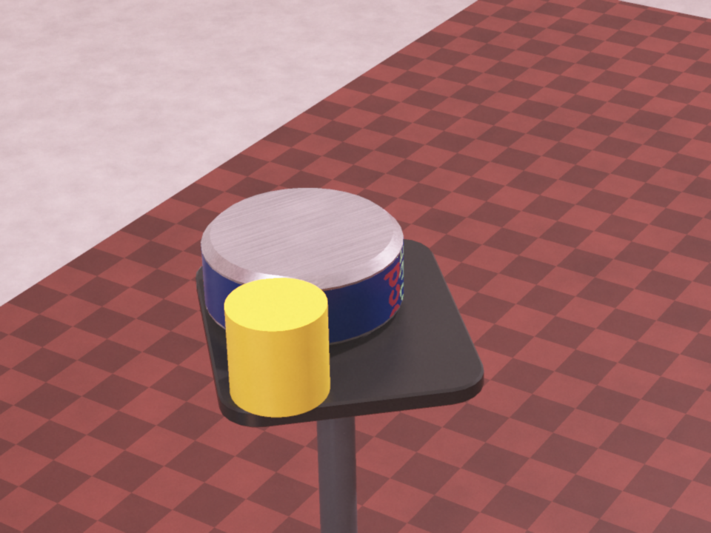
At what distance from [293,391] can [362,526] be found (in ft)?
0.97

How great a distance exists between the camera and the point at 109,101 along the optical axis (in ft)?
10.73

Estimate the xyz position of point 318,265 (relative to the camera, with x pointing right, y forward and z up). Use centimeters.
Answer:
(-1.5, 68.1, 0.0)

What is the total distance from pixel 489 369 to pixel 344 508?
1.044ft

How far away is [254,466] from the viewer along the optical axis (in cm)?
97.3

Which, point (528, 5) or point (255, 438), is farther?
point (528, 5)

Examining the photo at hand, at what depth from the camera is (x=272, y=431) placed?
100.2cm

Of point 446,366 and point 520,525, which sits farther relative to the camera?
point 520,525

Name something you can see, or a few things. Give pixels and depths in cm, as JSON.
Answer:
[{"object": "cylinder", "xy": [278, 346], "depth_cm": 63.4}]

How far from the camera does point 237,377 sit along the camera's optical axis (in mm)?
650

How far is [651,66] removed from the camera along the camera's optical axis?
1459 millimetres

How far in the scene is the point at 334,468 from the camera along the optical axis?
74.2 cm

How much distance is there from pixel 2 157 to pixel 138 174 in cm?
26.7

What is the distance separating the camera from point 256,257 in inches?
27.05

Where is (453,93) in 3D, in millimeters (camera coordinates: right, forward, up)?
(82, 1417, 145)

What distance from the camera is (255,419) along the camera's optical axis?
65.6 cm

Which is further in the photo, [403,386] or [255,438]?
[255,438]

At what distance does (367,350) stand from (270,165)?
0.63 meters
